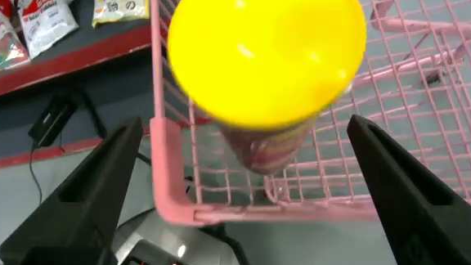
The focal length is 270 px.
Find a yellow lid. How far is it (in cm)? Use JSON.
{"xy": [266, 42], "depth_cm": 8.3}
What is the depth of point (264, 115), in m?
0.087
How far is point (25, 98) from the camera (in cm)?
112.3
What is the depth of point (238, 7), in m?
0.086
